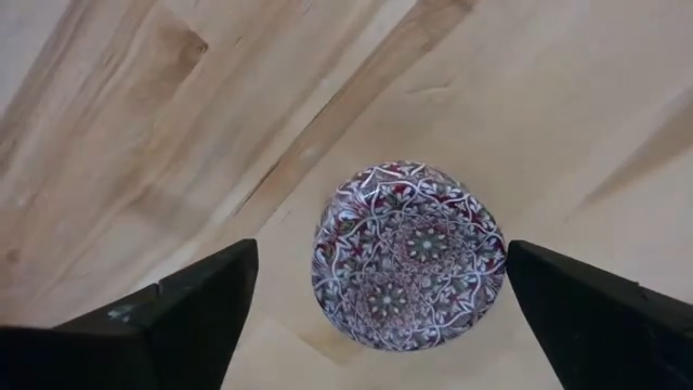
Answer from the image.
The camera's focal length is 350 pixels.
(1) How far away does the mosaic-patterned candle holder at pixel <409, 255> sit from the point where this was shot? Round it.
Solution: approximately 12 centimeters
(2) What's the distance to pixel <388, 186> from the camera position? Round it.
Solution: approximately 11 centimeters
(3) pixel <303, 132> or pixel <208, 320> nearer to camera
Solution: pixel <208, 320>
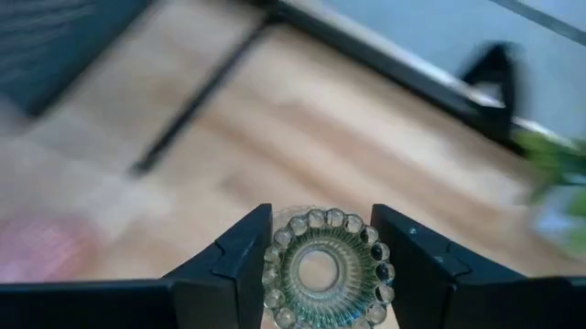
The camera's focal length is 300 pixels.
(4) How far away does pixel <12, 72> sit from the point where this was shot? Round it.
Solution: approximately 15 centimeters
(5) What's the distance to pixel <37, 168> from the camera position? Round it.
Solution: approximately 27 centimeters
(6) pixel <257, 287> or pixel <452, 100> nearer to camera
Solution: pixel <257, 287>
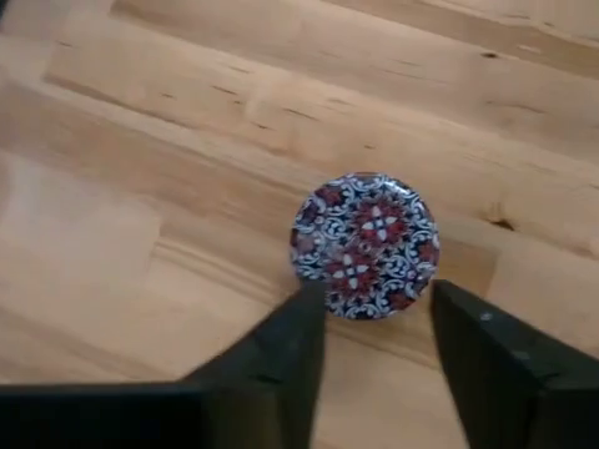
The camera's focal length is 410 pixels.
(7) How far away does the red-and-white patterned cup at pixel <363, 245> sit from the point where this was shot? Round it.
Solution: approximately 16 centimeters
(8) What's the distance to pixel <340, 82> from the camera position? Round it.
Solution: approximately 22 centimeters
(9) pixel <464, 383> or pixel <588, 237> nearer to camera
Solution: pixel <464, 383>
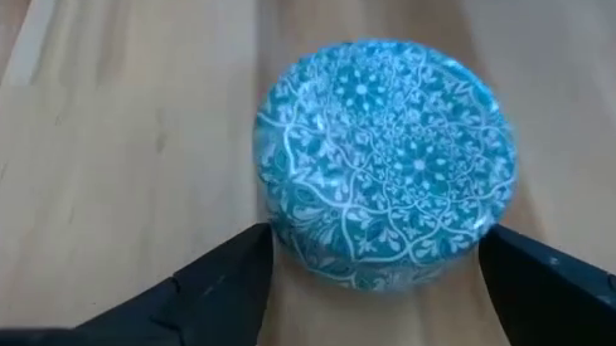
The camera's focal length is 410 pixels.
(10) How far away does the blue patterned candle holder at pixel <383, 157> sit from the point where this was shot? Round it.
Solution: approximately 9 centimeters
(11) What's the distance to pixel <39, 230> from the camera position? Round it.
Solution: approximately 12 centimeters
(12) pixel <607, 20> or pixel <412, 201> nearer to camera
Solution: pixel <412, 201>
